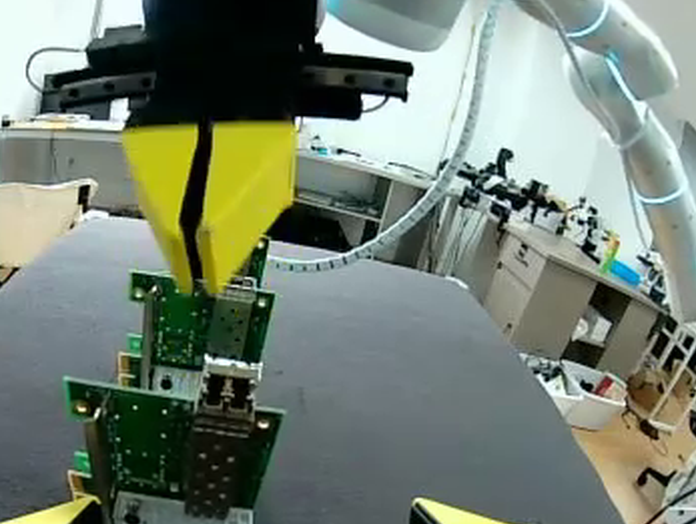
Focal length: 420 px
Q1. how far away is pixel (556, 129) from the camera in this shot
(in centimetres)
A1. roughly 289.0 centimetres

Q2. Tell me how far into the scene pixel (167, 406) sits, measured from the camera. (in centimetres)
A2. roughly 10.5 centimetres

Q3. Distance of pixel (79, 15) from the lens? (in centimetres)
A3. roughly 233.2 centimetres

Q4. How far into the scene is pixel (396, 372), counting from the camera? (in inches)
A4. roughly 17.3 inches

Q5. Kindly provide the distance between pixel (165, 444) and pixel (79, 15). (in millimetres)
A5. roughly 3515 millimetres

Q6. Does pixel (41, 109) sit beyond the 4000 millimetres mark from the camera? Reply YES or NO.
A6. NO

